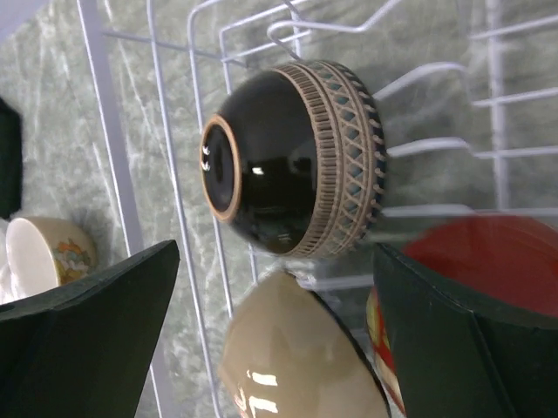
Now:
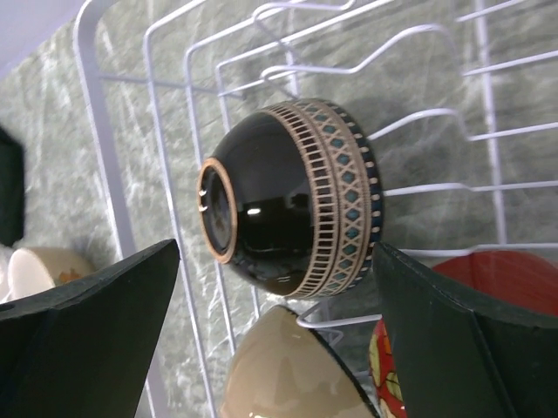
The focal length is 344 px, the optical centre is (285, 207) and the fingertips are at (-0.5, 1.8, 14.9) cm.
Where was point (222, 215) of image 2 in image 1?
[225, 173]
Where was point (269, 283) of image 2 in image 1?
[270, 242]
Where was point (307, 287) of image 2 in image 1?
[307, 244]
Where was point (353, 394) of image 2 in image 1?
[350, 353]
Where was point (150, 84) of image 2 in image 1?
[153, 45]
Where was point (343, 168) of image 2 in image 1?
[346, 124]
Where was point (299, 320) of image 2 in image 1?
[300, 281]
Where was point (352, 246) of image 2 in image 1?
[353, 202]
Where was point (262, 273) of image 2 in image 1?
[264, 234]
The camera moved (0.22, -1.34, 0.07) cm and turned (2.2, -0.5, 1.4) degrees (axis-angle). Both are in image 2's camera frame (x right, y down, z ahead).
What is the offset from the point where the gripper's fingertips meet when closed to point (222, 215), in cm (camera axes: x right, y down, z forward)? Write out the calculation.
In image 1: (225, 173)
Lens distortion: small
Corrected for the turn = (225, 173) rotated by (-2.2, 0.5, -1.4) degrees = (228, 188)
Shift in y = 188 - 215 = -27 px
Pixels from centre = 188 - 207 = -19 px
Depth = (focal length * move down - pixels from centre * move ahead) / shift = (344 * (-1.34) - (-19) * 0.07) / (-27) = (-460.96 - (-1.33)) / (-27) = -459.63 / (-27) = 17.0 cm
Right of the camera = (x - centre x) * depth / focal length = (222 - 285) * 17.0 / 344 = -3.1 cm
Down from the camera = (y - centre y) * depth / focal length = (215 - 207) * 17.0 / 344 = 0.4 cm
From the fingertips = (right, down, depth) - fingertips = (-3.1, 0.4, 17.0) - (-0.5, 1.8, 14.9) = (-2.6, -1.4, 2.1) cm
Between the fingers? no
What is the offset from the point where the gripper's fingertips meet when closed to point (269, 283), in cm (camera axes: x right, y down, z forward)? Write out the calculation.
In image 1: (270, 242)
Lens distortion: small
Corrected for the turn = (270, 242) rotated by (-2.2, 0.5, -1.4) degrees = (274, 256)
Shift in y = 256 - 283 = -27 px
Pixels from centre = 256 - 207 = 49 px
Depth = (focal length * move down - pixels from centre * move ahead) / shift = (344 * (-1.34) - 49 * 0.07) / (-27) = (-460.96 - 3.43) / (-27) = -464.39 / (-27) = 17.2 cm
Right of the camera = (x - centre x) * depth / focal length = (269 - 285) * 17.2 / 344 = -0.8 cm
Down from the camera = (y - centre y) * depth / focal length = (283 - 207) * 17.2 / 344 = 3.8 cm
From the fingertips = (right, down, depth) - fingertips = (-0.8, 3.8, 17.2) - (-0.5, 1.8, 14.9) = (-0.3, 2.0, 2.3) cm
Between the fingers? no
